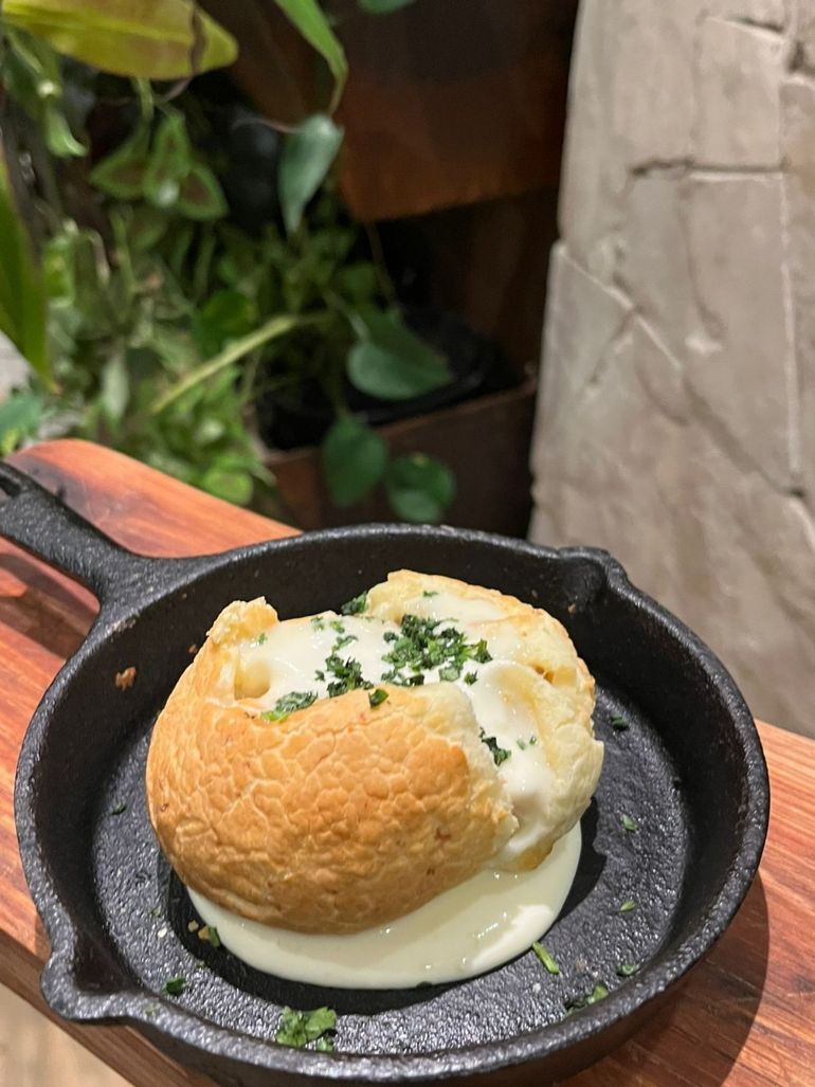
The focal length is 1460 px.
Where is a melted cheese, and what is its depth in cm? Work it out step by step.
Location: (414, 936)
Edges: (241, 959), (564, 900)
Size in the image = sqrt((564 - 241)^2 + (959 - 900)^2) = 328 px
Real size ≈ 6.6 cm
Distance = focal length * real size / size in the image = 1460 * 6.6 / 328 = 29.4 cm
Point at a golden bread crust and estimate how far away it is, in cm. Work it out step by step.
Location: (359, 773)
Edges: (157, 829), (590, 708)
Size in the image = sqrt((590 - 157)^2 + (829 - 708)^2) = 450 px
Real size ≈ 8.9 cm
Distance = focal length * real size / size in the image = 1460 * 8.9 / 450 = 28.9 cm
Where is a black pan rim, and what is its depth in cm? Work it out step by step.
Location: (390, 1062)
Edges: (36, 904), (764, 817)
Size in the image = sqrt((764 - 36)^2 + (904 - 817)^2) = 733 px
Real size ≈ 13.4 cm
Distance = focal length * real size / size in the image = 1460 * 13.4 / 733 = 26.7 cm
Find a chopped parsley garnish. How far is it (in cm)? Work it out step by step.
Location: (432, 648)
Edges: (384, 639), (489, 653)
Size in the image = sqrt((489 - 384)^2 + (653 - 639)^2) = 106 px
Real size ≈ 2.3 cm
Distance = focal length * real size / size in the image = 1460 * 2.3 / 106 = 31.7 cm
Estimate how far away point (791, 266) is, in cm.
44.6
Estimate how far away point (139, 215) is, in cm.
58.9
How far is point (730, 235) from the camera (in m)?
0.474
